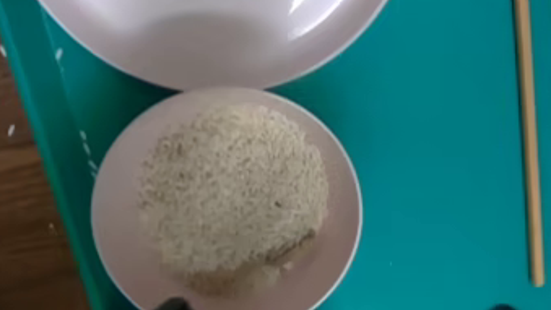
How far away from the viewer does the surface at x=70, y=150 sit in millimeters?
282
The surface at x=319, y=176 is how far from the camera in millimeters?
269
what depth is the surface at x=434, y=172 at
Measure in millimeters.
288
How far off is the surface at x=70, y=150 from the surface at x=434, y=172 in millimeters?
192
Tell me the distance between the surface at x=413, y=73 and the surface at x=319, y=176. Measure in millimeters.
74
